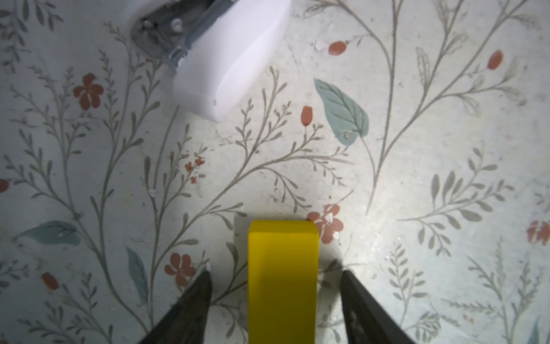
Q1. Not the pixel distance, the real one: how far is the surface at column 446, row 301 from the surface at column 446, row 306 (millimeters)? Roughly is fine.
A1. I get 3 millimeters.

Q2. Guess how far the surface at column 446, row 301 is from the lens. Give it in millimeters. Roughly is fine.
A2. Roughly 98 millimeters from the viewpoint.

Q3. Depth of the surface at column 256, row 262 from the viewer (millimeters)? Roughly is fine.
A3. Close to 81 millimeters.

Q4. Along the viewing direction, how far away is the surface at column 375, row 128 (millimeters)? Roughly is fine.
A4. It's roughly 91 millimeters from the lens.

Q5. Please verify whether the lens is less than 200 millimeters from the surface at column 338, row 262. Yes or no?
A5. yes

